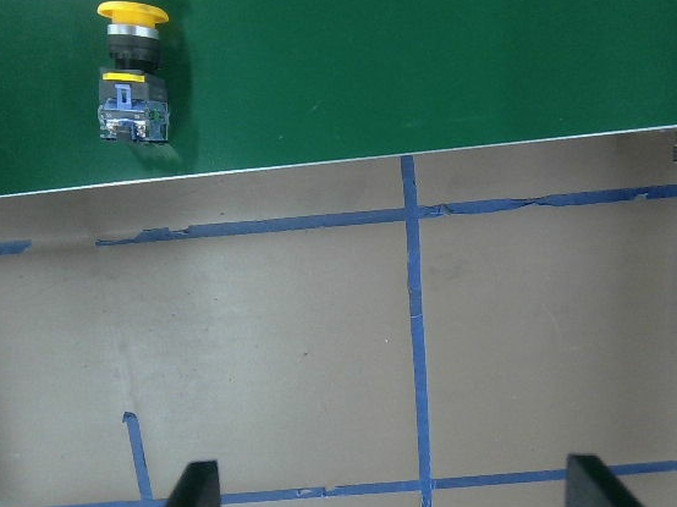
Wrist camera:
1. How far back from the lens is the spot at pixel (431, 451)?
about 48.4 cm
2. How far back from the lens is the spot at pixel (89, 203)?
about 44.4 cm
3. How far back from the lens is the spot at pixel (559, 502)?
about 49.2 cm
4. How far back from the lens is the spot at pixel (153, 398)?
about 47.7 cm
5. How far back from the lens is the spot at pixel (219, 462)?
about 48.9 cm
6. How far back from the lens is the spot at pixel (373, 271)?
about 45.2 cm
